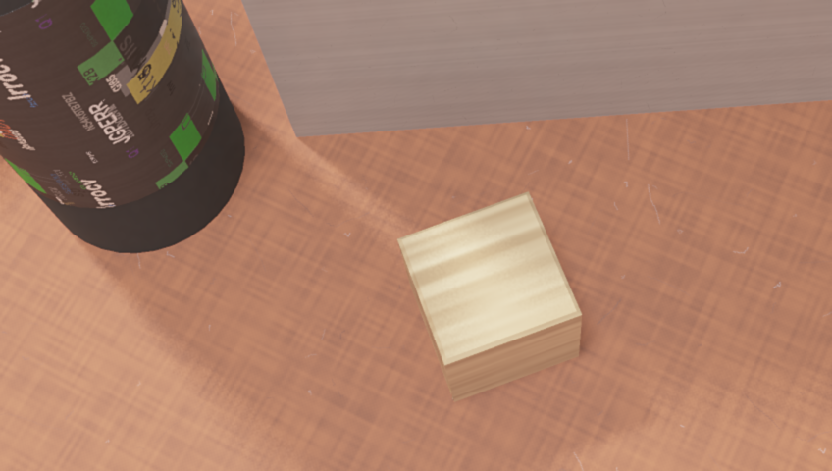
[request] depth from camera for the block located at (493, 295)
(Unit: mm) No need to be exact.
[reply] 378 millimeters
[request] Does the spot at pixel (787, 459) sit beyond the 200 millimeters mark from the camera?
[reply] yes
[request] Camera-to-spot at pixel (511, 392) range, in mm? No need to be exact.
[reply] 411 millimeters
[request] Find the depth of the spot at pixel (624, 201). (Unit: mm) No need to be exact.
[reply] 434 millimeters
